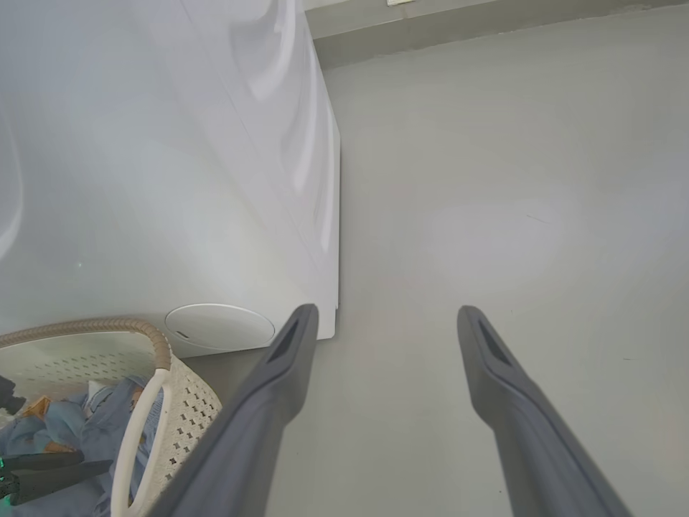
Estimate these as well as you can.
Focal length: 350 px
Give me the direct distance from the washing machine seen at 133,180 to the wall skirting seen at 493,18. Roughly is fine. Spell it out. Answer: eighty-four centimetres
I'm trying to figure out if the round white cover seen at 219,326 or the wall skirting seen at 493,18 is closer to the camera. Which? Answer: the round white cover
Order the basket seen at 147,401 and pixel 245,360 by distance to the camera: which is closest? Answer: the basket seen at 147,401
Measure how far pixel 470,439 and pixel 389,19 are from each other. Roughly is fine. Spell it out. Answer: eighty-two centimetres
